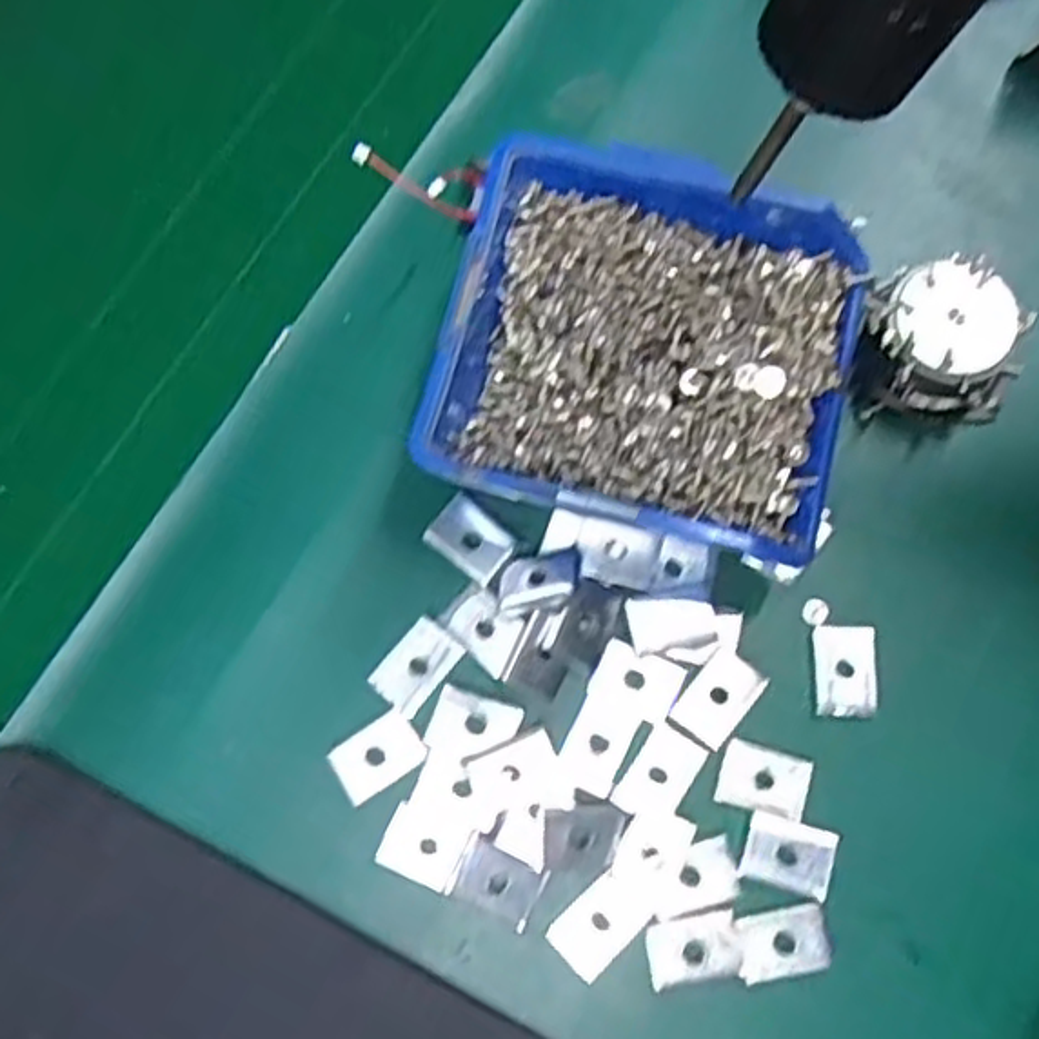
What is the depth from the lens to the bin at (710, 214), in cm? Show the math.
Opposite edges: (447, 304), (845, 401)
Physical span across the line of sight ≈ 13.2 cm
Apparent span = √((845 − 447)² + (401 − 304)²) = 410 px
Focal length ≈ 1030 px
Distance = focal length × physical span / apparent span = 1030 × 13.2 / 410 = 33.2 cm
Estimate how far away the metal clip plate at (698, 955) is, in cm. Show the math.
Opposite edges: (647, 959), (739, 940)
Physical span across the line of sight ≈ 2.9 cm
Apparent span = √((739 − 647)² + (959 − 940)²) = 94 px
Distance = focal length × physical span / apparent span = 1030 × 2.9 / 94 = 31.8 cm
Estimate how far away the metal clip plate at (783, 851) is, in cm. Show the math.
Opposite edges: (744, 843), (832, 870)
Physical span across the line of sight ≈ 2.9 cm
Apparent span = √((832 − 744)² + (870 − 843)²) = 92 px
Distance = focal length × physical span / apparent span = 1030 × 2.9 / 92 = 32.5 cm
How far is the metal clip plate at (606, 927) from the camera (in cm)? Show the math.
Opposite edges: (564, 961), (645, 882)
Physical span across the line of sight ≈ 3.5 cm
Apparent span = √((645 − 564)² + (961 − 882)²) = 113 px
Distance = focal length × physical span / apparent span = 1030 × 3.5 / 113 = 31.9 cm
